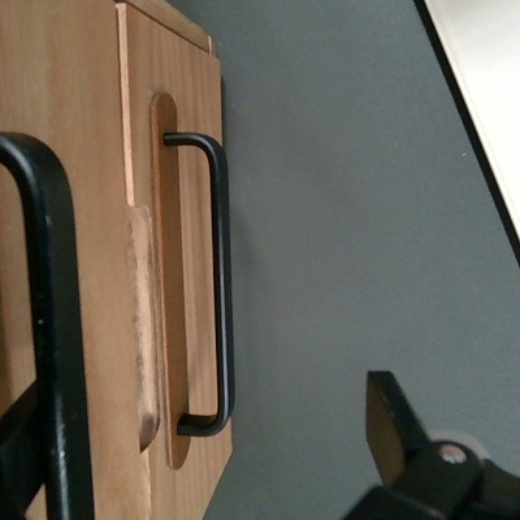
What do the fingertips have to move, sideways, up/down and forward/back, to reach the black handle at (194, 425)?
19 mm left, 83 mm down, 114 mm forward
